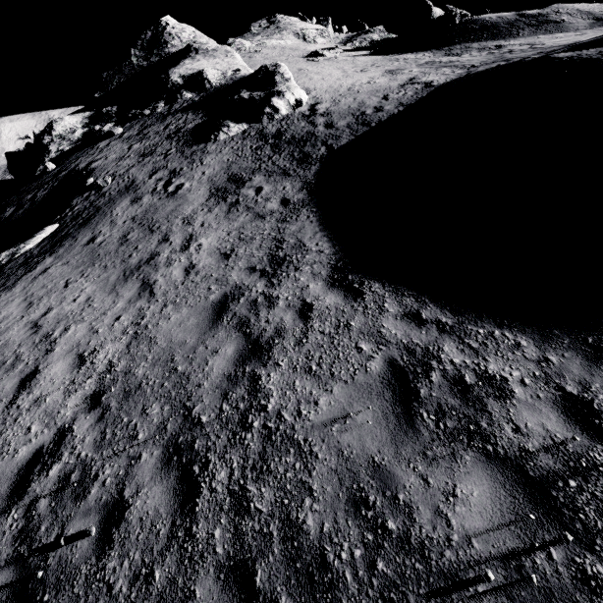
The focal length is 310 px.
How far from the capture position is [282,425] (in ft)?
14.3

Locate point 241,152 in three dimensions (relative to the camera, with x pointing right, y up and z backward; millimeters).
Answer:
(-3077, 7546, -15902)

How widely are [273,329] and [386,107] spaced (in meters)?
15.0

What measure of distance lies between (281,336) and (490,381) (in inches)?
128

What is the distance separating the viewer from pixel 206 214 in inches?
438

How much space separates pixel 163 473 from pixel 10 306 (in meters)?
8.44

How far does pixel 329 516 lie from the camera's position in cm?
346

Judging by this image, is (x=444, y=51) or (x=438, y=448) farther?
(x=444, y=51)

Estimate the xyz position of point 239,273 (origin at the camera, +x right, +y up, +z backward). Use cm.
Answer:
(-154, 69, -774)

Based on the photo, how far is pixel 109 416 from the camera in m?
5.30

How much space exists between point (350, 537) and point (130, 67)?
52817 millimetres

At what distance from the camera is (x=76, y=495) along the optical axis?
14.5 ft

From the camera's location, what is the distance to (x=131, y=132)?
24378mm

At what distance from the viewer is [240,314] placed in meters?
6.44

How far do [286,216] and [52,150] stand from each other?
29.0 meters

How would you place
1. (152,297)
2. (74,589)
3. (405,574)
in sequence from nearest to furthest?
1. (405,574)
2. (74,589)
3. (152,297)

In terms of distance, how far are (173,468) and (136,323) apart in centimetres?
381

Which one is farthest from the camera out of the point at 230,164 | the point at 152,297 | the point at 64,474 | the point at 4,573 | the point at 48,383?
the point at 230,164

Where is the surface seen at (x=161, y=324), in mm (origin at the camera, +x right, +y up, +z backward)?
(-3054, -506, -6819)

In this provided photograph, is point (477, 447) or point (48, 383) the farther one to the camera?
point (48, 383)

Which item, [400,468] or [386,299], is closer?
[400,468]

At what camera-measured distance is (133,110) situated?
28.0m

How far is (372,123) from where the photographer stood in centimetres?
1461
